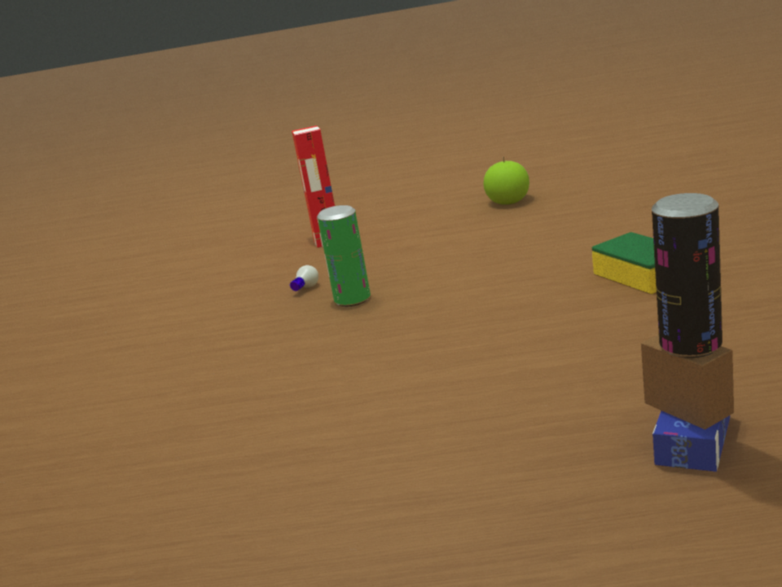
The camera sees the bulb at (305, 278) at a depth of 4.4 feet.
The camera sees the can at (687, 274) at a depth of 2.5 feet.
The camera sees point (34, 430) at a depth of 3.6 feet.
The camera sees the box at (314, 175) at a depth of 4.9 feet.
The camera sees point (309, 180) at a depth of 4.9 feet.
